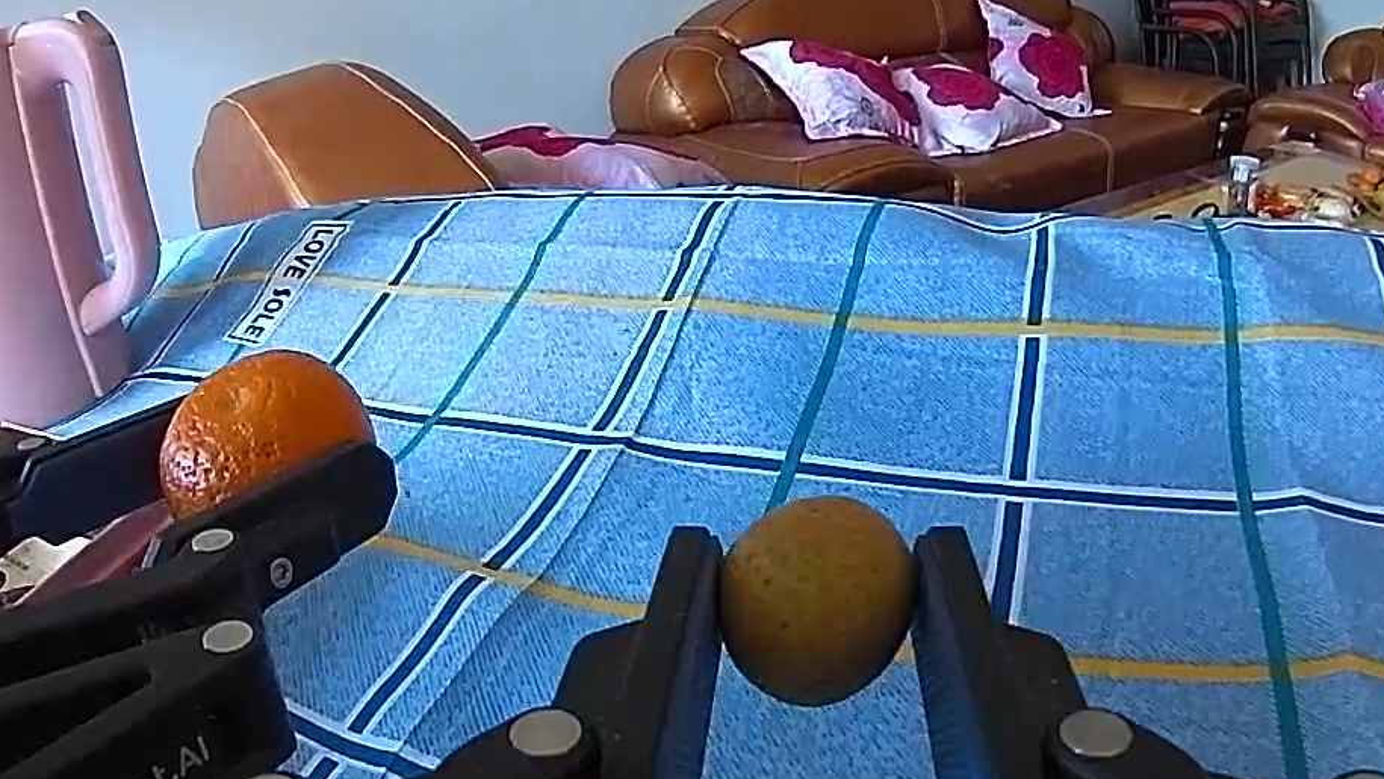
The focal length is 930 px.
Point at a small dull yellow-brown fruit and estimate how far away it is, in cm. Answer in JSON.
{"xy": [817, 622], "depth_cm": 10.7}
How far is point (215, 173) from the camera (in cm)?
133.1
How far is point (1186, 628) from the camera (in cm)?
23.2
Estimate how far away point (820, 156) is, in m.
2.109
